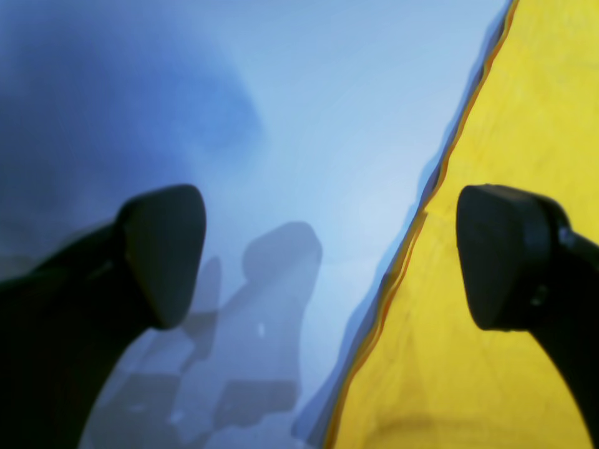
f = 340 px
What's the z-distance of the hem at <431, 194> from the camera?
7.5 inches
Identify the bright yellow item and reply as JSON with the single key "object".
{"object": "cloth"}
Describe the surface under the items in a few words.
a smooth, pale blue-white surface
what is distance of the point at <484, 86> to the camera
8.0 inches
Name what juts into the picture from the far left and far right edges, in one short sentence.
They are the black fingers of the gripper.
